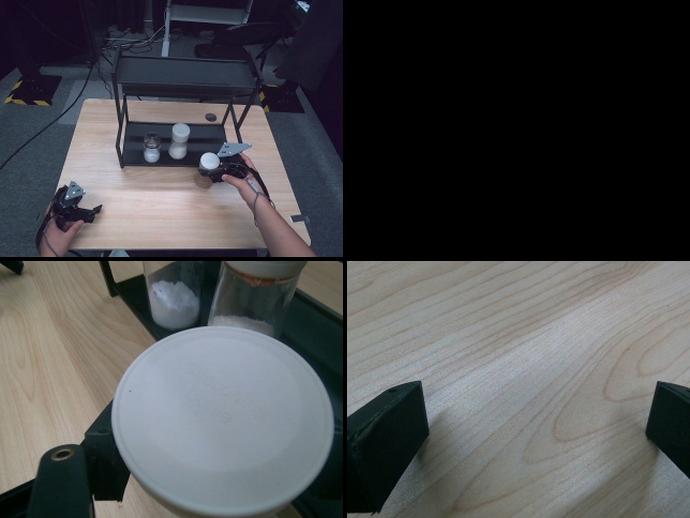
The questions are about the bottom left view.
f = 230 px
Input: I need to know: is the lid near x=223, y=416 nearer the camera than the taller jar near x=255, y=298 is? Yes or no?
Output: yes
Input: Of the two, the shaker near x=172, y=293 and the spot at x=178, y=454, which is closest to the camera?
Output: the spot at x=178, y=454
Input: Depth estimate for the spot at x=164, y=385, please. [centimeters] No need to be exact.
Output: 8 cm
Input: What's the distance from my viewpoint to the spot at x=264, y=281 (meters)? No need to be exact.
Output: 0.14 m
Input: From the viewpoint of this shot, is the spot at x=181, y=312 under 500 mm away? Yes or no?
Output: yes
